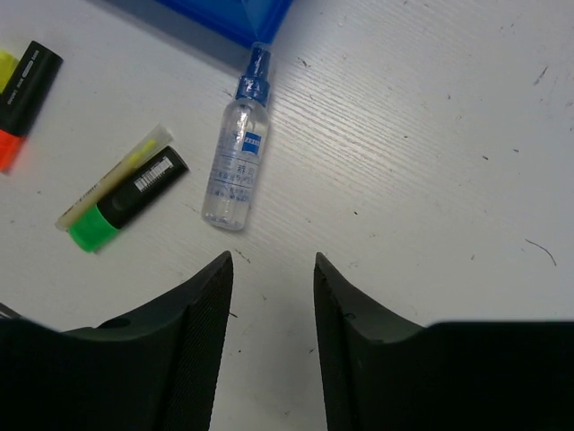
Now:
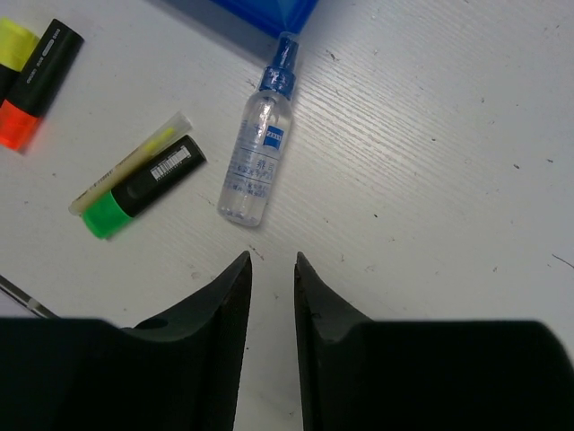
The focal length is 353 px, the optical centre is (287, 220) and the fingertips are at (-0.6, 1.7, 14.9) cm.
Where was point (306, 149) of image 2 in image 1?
[284, 152]
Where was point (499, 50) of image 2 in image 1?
[460, 49]
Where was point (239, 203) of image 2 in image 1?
[222, 208]
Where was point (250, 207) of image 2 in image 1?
[233, 212]
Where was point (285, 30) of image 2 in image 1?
[257, 41]
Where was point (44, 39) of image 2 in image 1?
[23, 60]
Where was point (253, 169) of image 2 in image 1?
[233, 174]
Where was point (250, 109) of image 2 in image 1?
[228, 118]
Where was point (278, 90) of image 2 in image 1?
[253, 97]
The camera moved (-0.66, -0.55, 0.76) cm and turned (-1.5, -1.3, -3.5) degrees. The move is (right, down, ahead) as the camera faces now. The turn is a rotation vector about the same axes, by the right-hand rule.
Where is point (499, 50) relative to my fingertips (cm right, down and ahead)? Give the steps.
In image 1: (460, 49)
Lens distortion: small
Corrected for the turn = (460, 49) rotated by (1.5, 1.3, 3.5) degrees = (483, 47)
Shift in x = 483 − 499 = -16 px
Pixels from centre = 483 − 287 = 196 px
Depth = (focal length × move right − pixels from centre × move ahead) ÷ shift = (353 × (-0.66) − 196 × 0.76) ÷ (-16) = (-232.98 − 148.96) ÷ (-16) = -381.94 ÷ (-16) = 23.9 cm
Right of the camera ≈ 14.6 cm
Down from the camera ≈ -11.7 cm
From the fingertips = (right, down, depth) − fingertips = (14.6, -11.7, 23.9) − (-0.6, 1.7, 14.9) = (15.2, -13.4, 9.0) cm
Between the fingers? no
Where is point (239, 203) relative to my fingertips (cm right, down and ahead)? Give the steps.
In image 1: (222, 208)
Lens distortion: small
Corrected for the turn = (222, 208) rotated by (1.5, 1.3, 3.5) degrees = (231, 195)
Shift in x = 231 − 239 = -8 px, too small to triangulate
Depth by eye ≈ 23.9 cm
Right of the camera = (x − centre x) × depth ÷ focal length = (239 − 287) × 23.9 ÷ 353 = -3.2 cm
Down from the camera = (y − centre y) × depth ÷ focal length = (203 − 220) × 23.9 ÷ 353 = -1.2 cm
From the fingertips = (right, down, depth) − fingertips = (-3.2, -1.2, 23.9) − (-0.6, 1.7, 14.9) = (-2.6, -2.9, 9.0) cm
Between the fingers? no
